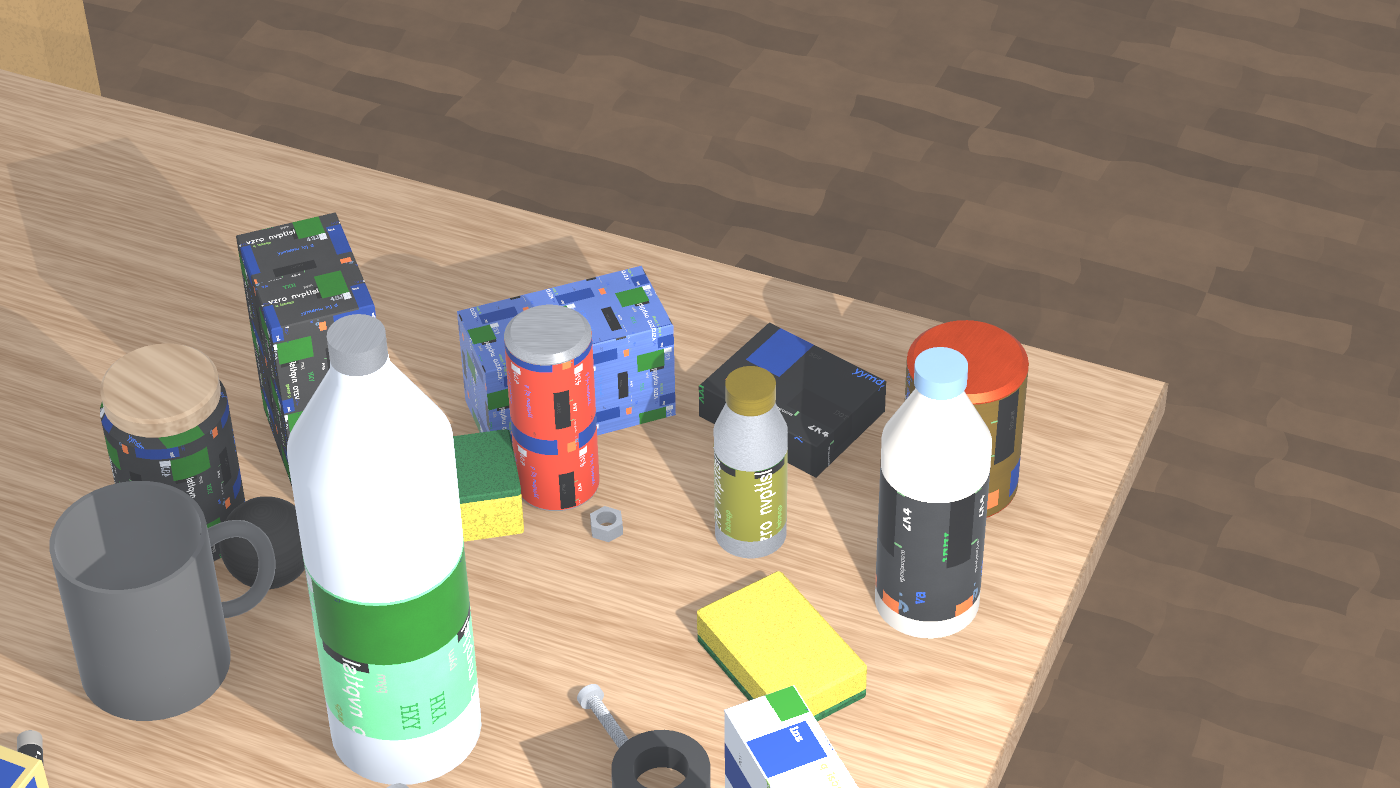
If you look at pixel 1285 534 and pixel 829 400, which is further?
pixel 1285 534

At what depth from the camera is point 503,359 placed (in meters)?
1.805

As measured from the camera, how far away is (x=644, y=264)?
78.38 inches

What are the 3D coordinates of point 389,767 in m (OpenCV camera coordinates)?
(-0.177, 0.213, 1.653)

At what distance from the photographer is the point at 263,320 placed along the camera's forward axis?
1.753 meters

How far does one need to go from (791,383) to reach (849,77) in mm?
1797

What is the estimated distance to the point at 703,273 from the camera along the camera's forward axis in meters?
1.983

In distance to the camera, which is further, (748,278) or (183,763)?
(748,278)

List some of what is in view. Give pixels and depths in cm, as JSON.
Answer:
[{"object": "jar", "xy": [173, 427], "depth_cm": 170.4}, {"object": "nut", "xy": [606, 517], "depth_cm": 181.0}]

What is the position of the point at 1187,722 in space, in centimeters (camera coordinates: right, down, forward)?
(48.0, 32.3, 285.0)

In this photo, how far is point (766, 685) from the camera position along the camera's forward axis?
5.506 ft

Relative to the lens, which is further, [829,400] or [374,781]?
[829,400]

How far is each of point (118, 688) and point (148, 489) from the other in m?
0.117

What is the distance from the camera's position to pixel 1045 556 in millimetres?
1787

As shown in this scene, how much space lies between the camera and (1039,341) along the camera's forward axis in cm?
325.4

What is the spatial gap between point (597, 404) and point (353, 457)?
37.2cm

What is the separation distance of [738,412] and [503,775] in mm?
254

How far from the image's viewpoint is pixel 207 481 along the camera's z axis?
1741 mm
